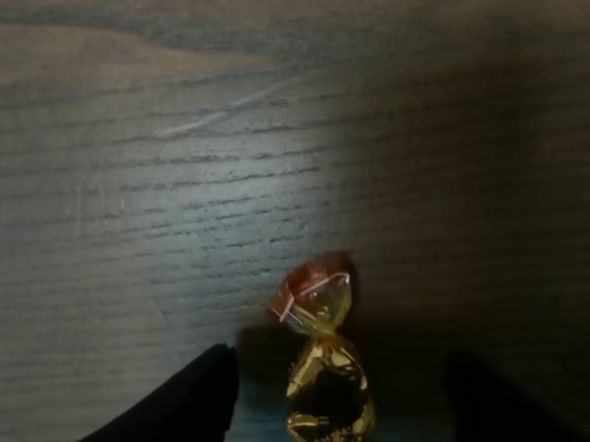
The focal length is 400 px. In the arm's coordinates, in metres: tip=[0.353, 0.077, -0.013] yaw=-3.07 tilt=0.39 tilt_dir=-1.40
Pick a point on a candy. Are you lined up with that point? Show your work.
Candy: pixel (322, 367)
Going straight down, the gripper lands at: (347, 348)
Gap right in the image ≈ -0.005 m
Gap up in the image ≈ 0.001 m
Image right, in the arm's axes = (cos(yaw), sin(yaw)) = (cos(-3.07), sin(-3.07)) = (-0.997, -0.072)
Image up, in the arm's axes = (-sin(yaw), cos(yaw)) = (0.072, -0.997)
Move = gap right × image right + gap up × image up = -0.005 × (-0.997, -0.072) + 0.001 × (0.072, -0.997) = (0.005, -0.001) m
New position = tip + move = (0.353, 0.077) + (0.005, -0.001) = (0.358, 0.076) m
Distance to move = √(0.005² + (-0.001)²) = 0.005 m
Lined up (within 0.02 m)? 0.005 < 0.02, so yes
